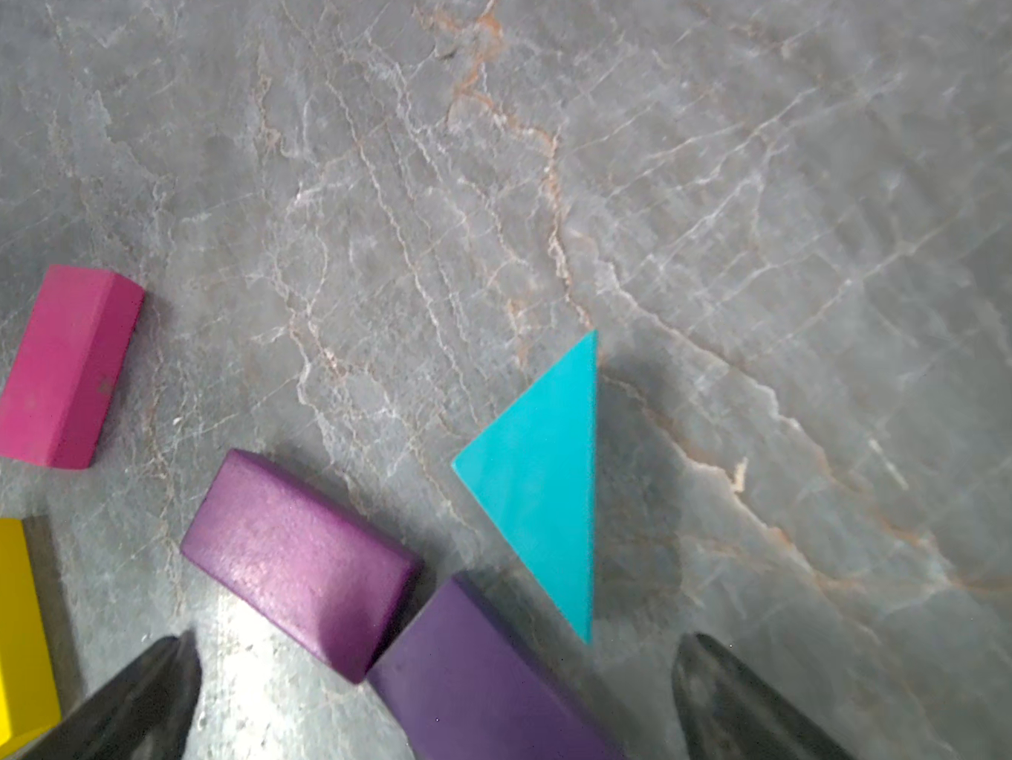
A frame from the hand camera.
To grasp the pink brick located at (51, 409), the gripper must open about 32 mm.
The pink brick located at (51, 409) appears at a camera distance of 153 mm.
